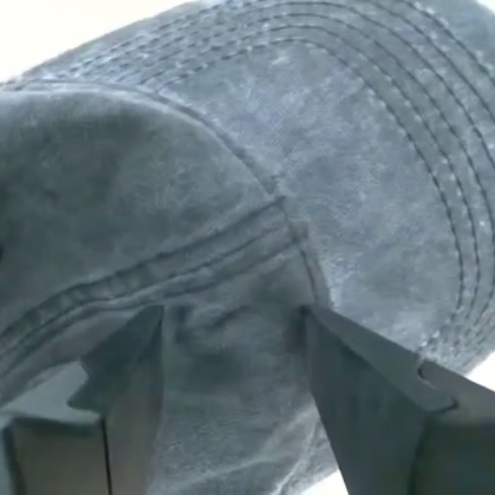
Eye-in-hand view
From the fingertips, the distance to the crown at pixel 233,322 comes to 3 millimetres.
